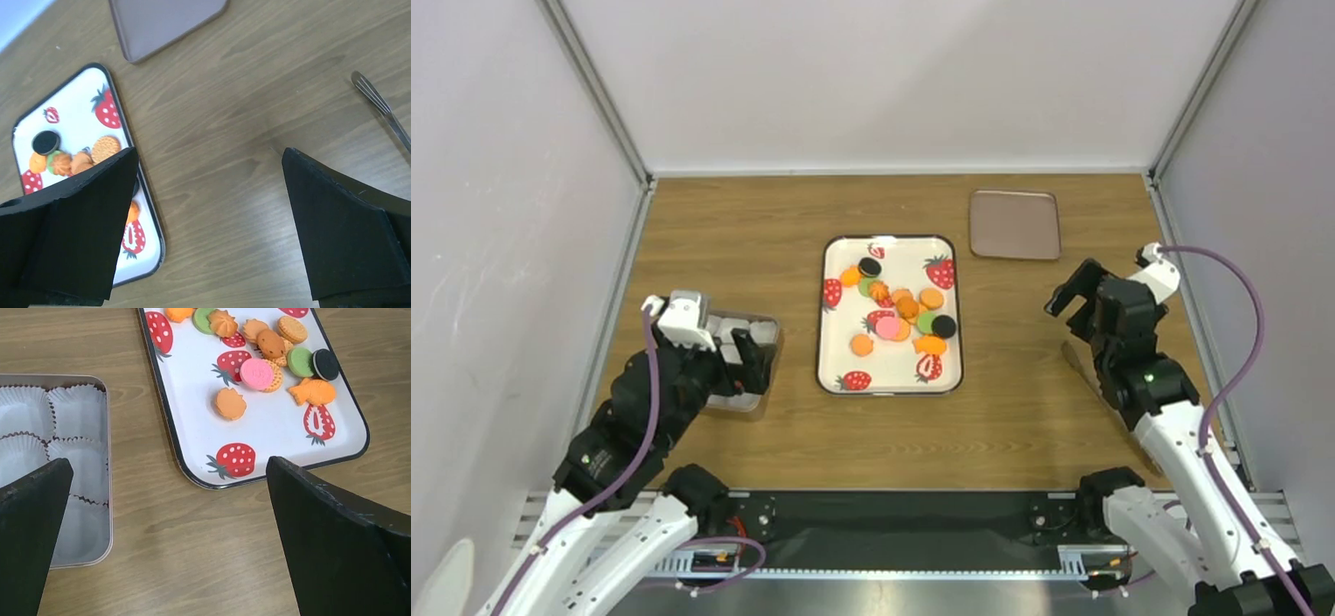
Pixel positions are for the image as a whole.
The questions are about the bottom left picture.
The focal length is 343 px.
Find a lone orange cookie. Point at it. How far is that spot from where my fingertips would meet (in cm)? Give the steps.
Where the fingertips would meet: at (167, 466), depth ≈ 14.9 cm
Lone orange cookie: at (229, 402), depth ≈ 42.2 cm
Ahead = object depth - fingertip depth = 42.2 - 14.9 = 27.3 cm
Right of the fingertips ≈ 7.3 cm
Down from the fingertips ≈ -4.6 cm
Distance = √(ahead² + right² + down²) = √(27.3² + 7.3² + (-4.6)²) = 28.6 cm
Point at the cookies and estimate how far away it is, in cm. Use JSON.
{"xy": [257, 373], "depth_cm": 44.3}
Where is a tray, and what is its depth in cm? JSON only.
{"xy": [265, 436], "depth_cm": 43.2}
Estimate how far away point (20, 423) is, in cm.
36.2
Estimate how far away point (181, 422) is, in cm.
41.5
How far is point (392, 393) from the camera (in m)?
0.51
